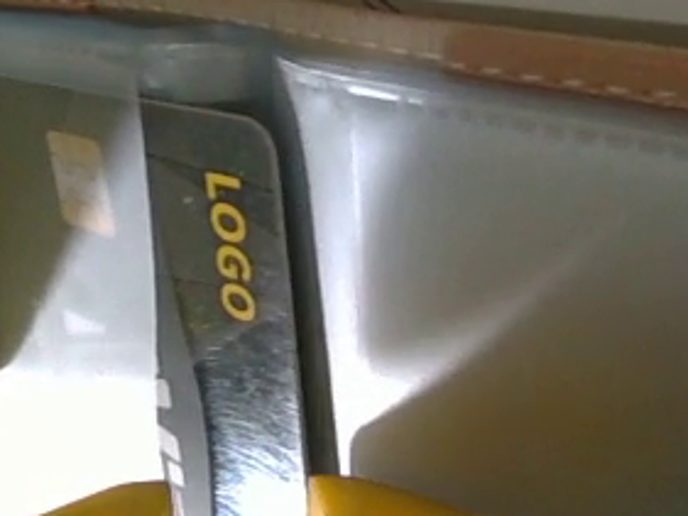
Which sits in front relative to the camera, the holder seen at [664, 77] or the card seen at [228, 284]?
holder
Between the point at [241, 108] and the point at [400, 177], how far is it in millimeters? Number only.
16
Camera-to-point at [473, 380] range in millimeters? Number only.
87
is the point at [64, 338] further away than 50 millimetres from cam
Yes
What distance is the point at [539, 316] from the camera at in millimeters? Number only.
80
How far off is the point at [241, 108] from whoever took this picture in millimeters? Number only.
86
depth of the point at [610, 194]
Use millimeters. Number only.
73
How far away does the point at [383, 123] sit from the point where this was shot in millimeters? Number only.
81
